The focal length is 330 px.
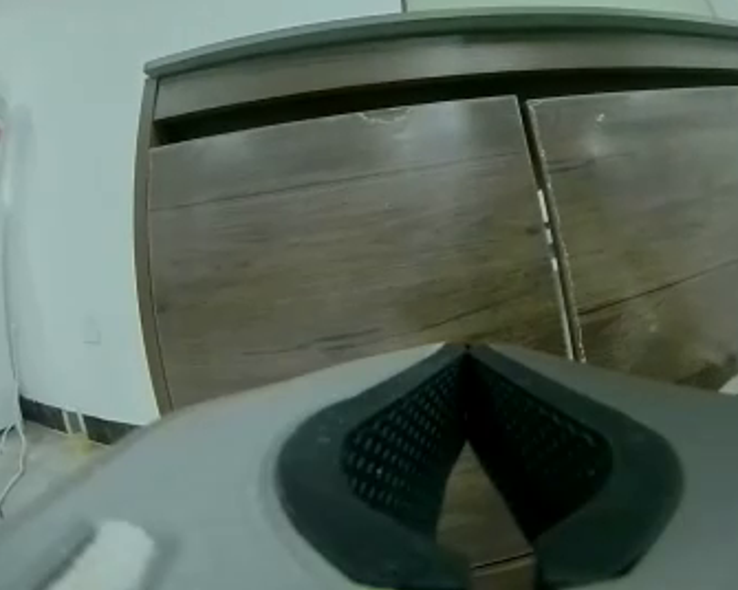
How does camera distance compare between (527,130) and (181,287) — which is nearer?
(527,130)

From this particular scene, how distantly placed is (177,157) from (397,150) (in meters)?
0.207

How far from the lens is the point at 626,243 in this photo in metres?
0.234

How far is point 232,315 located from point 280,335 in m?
0.045

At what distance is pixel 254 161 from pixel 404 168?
5.17 inches

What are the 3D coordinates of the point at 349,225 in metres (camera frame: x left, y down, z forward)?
(0.017, -0.055, 0.270)

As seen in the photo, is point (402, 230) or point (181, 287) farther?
point (181, 287)

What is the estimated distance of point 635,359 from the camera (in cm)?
24.6

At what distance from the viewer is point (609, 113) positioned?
21.8 centimetres

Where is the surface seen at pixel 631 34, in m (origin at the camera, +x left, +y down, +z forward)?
(-0.262, -0.254, 0.195)

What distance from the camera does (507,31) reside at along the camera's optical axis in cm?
22.0

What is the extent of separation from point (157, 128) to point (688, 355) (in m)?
0.561

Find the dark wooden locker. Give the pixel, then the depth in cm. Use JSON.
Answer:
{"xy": [366, 245], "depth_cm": 27.0}

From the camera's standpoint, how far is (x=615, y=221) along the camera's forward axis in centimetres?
23.3

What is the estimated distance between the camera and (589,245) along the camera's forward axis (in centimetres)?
24.0

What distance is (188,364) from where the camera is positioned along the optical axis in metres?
0.305

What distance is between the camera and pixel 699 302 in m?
0.228
